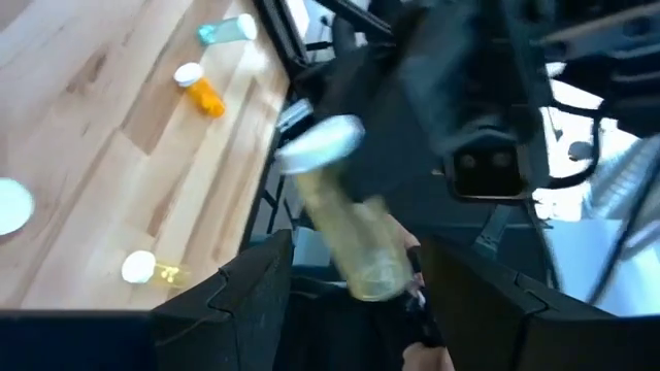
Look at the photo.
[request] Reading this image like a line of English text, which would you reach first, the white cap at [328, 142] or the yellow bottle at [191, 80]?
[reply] the yellow bottle
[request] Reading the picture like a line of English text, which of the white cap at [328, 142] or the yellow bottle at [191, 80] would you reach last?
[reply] the white cap
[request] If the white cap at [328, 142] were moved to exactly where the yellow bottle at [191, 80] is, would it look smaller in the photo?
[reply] yes
